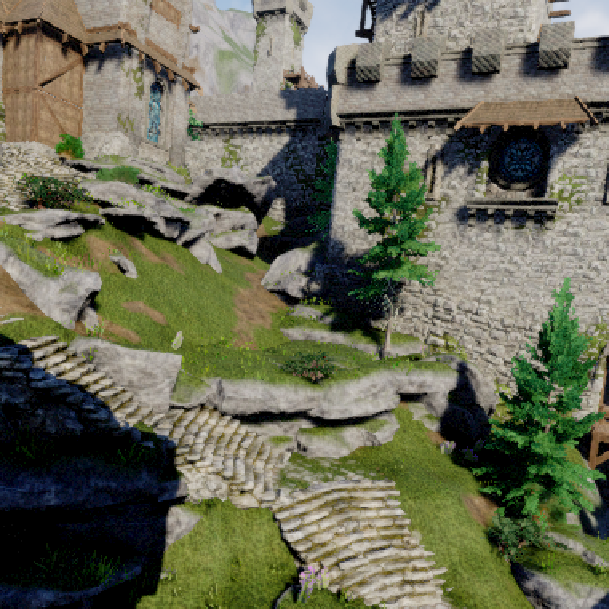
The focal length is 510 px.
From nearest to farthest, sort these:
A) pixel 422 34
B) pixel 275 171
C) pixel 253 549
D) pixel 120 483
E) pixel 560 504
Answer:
pixel 120 483 < pixel 253 549 < pixel 560 504 < pixel 422 34 < pixel 275 171

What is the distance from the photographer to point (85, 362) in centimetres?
1534

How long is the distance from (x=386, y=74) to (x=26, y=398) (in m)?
23.9

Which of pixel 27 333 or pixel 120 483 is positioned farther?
pixel 27 333

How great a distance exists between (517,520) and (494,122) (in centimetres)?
1783

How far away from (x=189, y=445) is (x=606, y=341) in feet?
63.5

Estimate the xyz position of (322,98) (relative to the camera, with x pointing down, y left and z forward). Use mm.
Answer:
(-17010, -1600, 44290)

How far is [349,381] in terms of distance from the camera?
18568 millimetres

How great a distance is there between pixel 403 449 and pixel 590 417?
6344 mm

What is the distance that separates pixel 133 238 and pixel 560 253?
19.6 m

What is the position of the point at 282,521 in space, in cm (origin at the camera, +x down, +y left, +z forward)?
(592, 59, 1346)

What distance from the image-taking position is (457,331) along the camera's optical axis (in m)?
25.3

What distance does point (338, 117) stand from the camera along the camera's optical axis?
2897cm

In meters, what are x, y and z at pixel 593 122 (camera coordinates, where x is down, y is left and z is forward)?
(-7.83, -12.59, 22.21)

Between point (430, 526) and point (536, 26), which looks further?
point (536, 26)

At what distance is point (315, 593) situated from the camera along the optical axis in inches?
464

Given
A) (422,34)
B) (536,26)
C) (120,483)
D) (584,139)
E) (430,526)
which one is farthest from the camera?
(422,34)

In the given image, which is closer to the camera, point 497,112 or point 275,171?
point 497,112

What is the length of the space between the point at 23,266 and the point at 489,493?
1657cm

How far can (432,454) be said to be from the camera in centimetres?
1846

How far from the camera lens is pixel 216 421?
54.3 feet

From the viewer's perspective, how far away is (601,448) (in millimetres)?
21825

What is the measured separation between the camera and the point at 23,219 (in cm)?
1890
